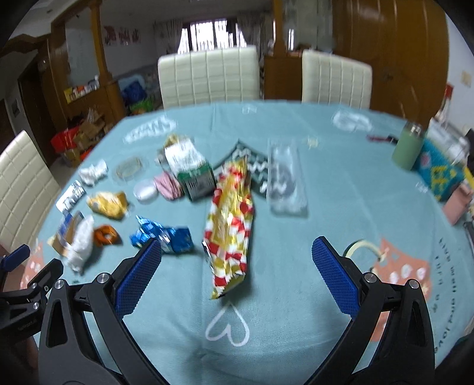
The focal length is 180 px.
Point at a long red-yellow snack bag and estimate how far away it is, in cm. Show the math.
Location: (231, 219)
Edge pixels: (205, 225), (250, 230)
Size in pixels = sqrt((250 - 205)^2 + (230 - 225)^2) = 45 px
True size ≈ 5.3 cm
Depth = focal length * true size / size in pixels = 180 * 5.3 / 45 = 21.2 cm
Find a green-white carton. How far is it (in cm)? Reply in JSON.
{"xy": [193, 169], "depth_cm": 25.8}
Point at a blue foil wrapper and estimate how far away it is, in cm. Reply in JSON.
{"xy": [163, 235], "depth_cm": 19.1}
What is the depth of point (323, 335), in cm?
12.3
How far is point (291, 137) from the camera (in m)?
0.39
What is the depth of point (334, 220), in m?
0.23
